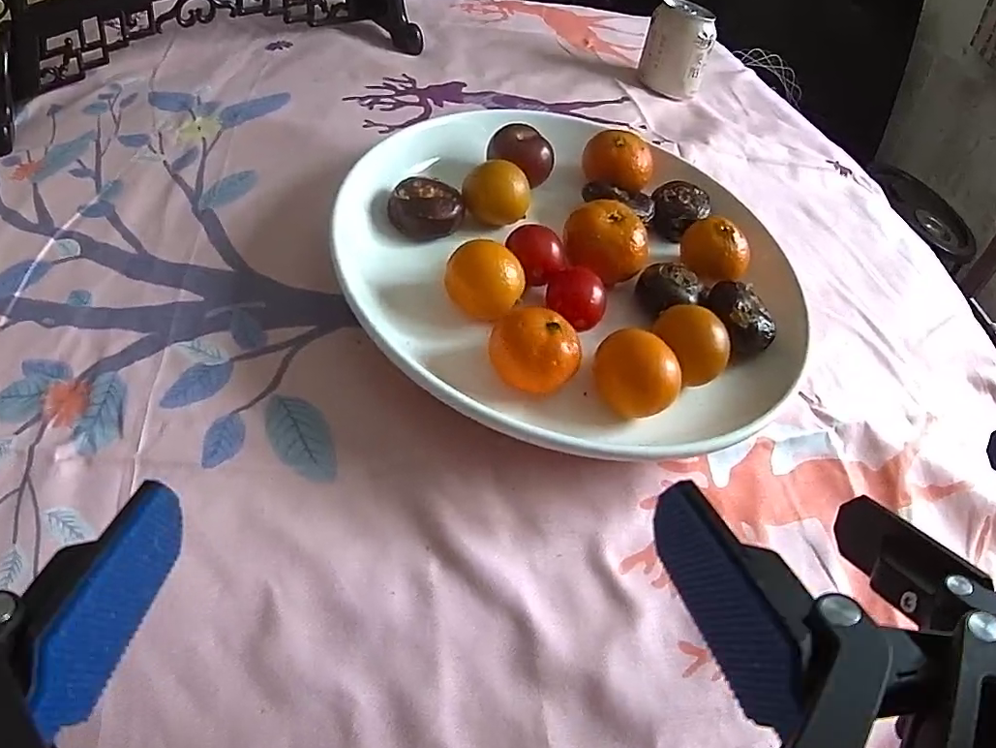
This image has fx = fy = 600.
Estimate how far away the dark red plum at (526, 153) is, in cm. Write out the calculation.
True size ≈ 4.0 cm
Edges: (496, 133), (552, 170)
Size in pixels = √((552 - 496)² + (170 - 133)²) = 67 px
Depth = focal length × true size / size in pixels = 600 × 4.0 / 67 = 35.8 cm
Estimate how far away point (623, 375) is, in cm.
23.2
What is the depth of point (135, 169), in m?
0.362
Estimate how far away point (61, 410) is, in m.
0.232
